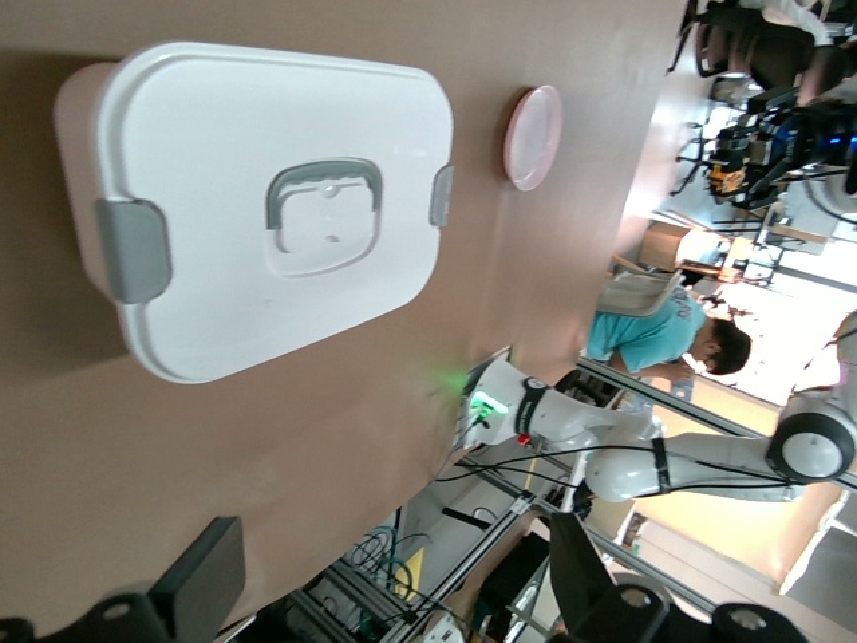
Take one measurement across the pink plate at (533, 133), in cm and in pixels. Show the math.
Real size ≈ 17.6 cm
Edge pixels: (519, 189), (545, 86)
Size in the image = √((545 - 519)² + (189 - 86)²) = 106 px
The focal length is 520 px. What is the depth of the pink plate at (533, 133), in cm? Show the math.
Depth = focal length × real size / size in the image = 520 × 17.6 / 106 = 86.3 cm
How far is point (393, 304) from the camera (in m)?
0.540
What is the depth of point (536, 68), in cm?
86.7
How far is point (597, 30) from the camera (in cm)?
98.4
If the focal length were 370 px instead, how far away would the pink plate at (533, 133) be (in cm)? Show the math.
Depth = focal length × real size / size in the image = 370 × 17.6 / 106 = 61.4 cm
